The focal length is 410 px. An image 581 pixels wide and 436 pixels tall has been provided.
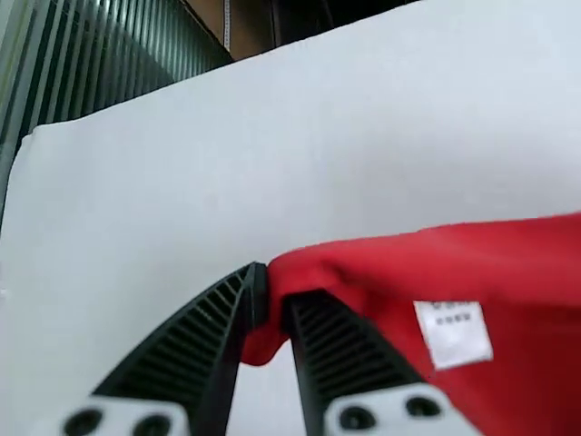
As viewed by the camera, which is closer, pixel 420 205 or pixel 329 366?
pixel 329 366

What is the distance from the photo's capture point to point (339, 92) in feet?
1.33

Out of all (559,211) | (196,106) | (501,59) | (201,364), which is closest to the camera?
(201,364)

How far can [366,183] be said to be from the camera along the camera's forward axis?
356 mm

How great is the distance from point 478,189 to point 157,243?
31.2 centimetres

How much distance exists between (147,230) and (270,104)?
0.19m

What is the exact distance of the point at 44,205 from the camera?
0.53m

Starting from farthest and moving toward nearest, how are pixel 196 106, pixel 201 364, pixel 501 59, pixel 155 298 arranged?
pixel 196 106, pixel 155 298, pixel 501 59, pixel 201 364

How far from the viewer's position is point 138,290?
0.42 metres

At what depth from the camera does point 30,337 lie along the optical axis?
0.46 metres

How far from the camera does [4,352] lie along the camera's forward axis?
0.47 metres

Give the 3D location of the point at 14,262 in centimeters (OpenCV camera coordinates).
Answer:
(-34.3, 5.2, 51.0)

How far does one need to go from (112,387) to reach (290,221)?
0.29 meters

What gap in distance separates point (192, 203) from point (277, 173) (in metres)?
0.10

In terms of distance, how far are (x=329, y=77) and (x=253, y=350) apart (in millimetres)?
339

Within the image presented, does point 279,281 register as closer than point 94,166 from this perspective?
Yes

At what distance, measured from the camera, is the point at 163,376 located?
3.38 inches

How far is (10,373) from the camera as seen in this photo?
45.2cm

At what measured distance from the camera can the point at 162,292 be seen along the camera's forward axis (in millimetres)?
404

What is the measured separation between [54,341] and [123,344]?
0.314 feet

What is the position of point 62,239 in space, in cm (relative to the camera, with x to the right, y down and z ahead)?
(-27.2, 2.3, 49.1)

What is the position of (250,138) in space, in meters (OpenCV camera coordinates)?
(-0.042, -0.085, 0.430)

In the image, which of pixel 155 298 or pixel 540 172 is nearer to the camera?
pixel 540 172
